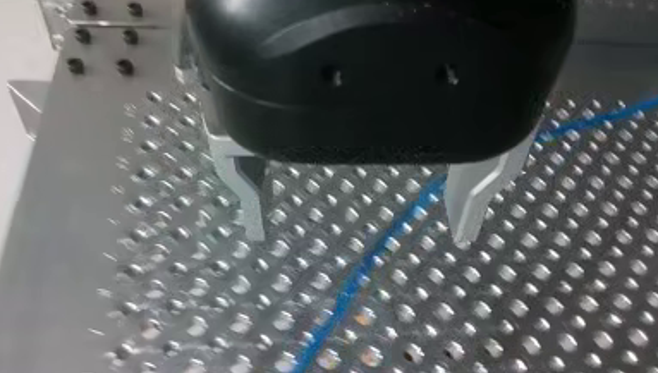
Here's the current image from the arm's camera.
- Is the spot at pixel [14, 76] further away from the camera than the spot at pixel [158, 229]? (Y/N)
- Y.
- When you look at this photo, can you tell me which of the two, the spot at pixel [60, 256] or the spot at pixel [406, 200], is positioned farther away from the camera that took it?
- The spot at pixel [406, 200].
- What's the depth to the spot at pixel [292, 189]?
- 11.6 inches.
- Distance, the spot at pixel [60, 256] to the spot at pixel [588, 289]?
- 10.7 inches.
- Give me the depth of the spot at pixel [351, 214].
- 11.4 inches.
- depth from camera for the spot at pixel [588, 289]
- 11.1 inches.
